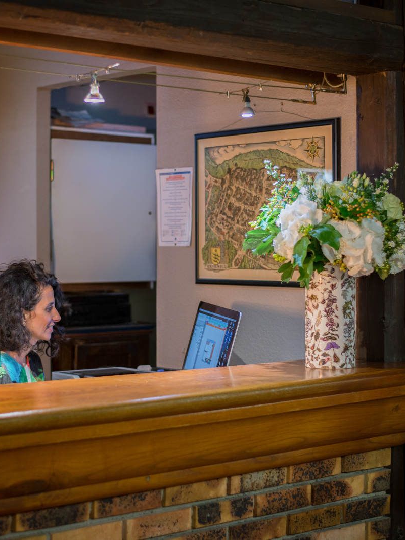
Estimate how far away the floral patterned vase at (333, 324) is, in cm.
284.4
